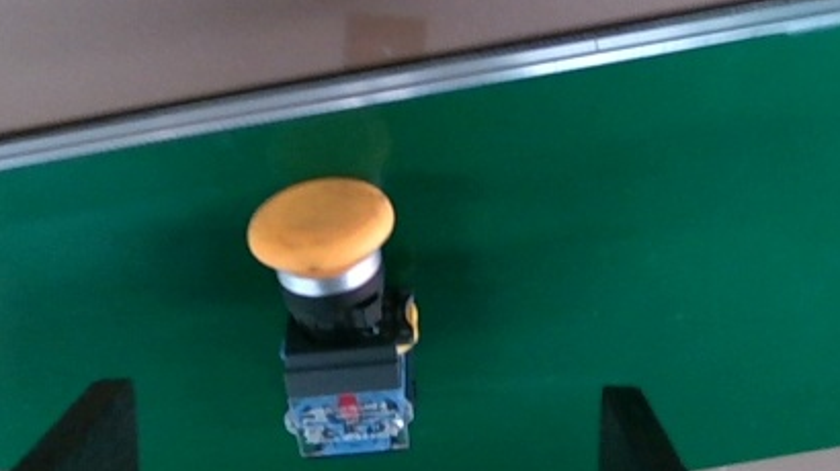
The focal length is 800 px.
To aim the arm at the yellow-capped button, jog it 0.7 in to the left and 1.0 in up.
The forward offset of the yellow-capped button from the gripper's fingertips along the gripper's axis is 2.0 in.
